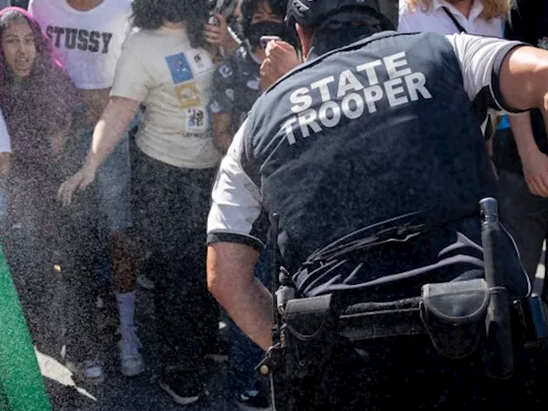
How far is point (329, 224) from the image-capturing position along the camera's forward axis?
78.4 inches

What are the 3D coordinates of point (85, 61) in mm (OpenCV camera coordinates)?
(-978, -745, 4676)

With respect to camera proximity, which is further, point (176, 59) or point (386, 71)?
point (176, 59)

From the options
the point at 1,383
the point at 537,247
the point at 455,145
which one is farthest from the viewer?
the point at 537,247

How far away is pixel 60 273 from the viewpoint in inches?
184

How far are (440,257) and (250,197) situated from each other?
1.75ft

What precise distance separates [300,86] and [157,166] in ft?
7.31

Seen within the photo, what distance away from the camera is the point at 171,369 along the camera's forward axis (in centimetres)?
407

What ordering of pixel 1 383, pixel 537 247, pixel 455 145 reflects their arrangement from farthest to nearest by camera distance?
pixel 537 247 → pixel 1 383 → pixel 455 145

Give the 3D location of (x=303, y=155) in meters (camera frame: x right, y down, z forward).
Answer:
(0.06, -0.11, 2.02)

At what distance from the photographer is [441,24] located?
3986 mm

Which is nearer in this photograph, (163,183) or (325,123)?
(325,123)

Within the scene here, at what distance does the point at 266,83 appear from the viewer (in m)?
3.73

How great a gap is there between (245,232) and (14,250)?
229 centimetres

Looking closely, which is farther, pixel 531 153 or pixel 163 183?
pixel 163 183

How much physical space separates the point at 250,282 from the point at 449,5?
7.47 ft

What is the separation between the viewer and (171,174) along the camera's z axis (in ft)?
13.8

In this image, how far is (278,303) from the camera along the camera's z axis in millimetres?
2055

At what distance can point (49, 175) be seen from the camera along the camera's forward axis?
4.45m

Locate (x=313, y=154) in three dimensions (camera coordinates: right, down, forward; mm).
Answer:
(86, -111, 2001)

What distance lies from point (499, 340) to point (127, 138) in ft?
9.82

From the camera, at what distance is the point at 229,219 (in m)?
2.26

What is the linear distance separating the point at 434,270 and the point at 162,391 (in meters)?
2.57
